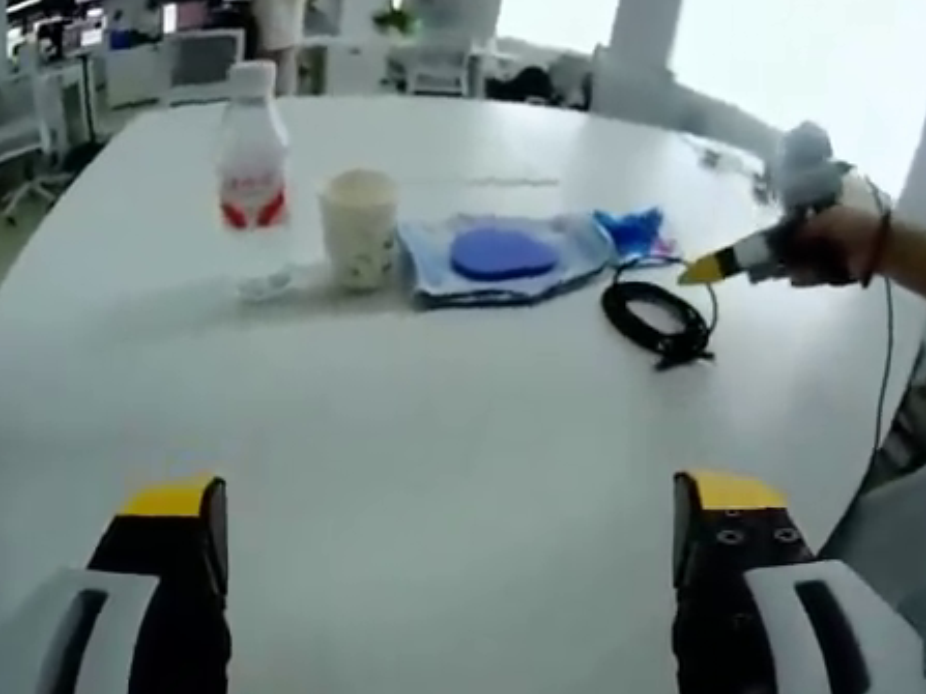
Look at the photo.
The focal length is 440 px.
Q: To crop the bottle located at (253, 197) out of this picture while leaving the blue disc located at (483, 251) in, which edge, right or left, should the crop come from?
A: right
B: left
A: B: left
Q: If both were identical tools, which would look larger to this wrist camera, the blue disc located at (483, 251) or the bottle located at (253, 197)?
A: the blue disc
B: the bottle
A: B: the bottle
Q: Would an on-camera flash light the bottle located at (253, 197) more strongly than the blue disc located at (483, 251)?
A: yes
B: no
A: A: yes
Q: If x runs from the photo's left edge rightward, is the bottle located at (253, 197)'s x minus the blue disc located at (483, 251)'s x negative?
A: no
B: yes
A: B: yes
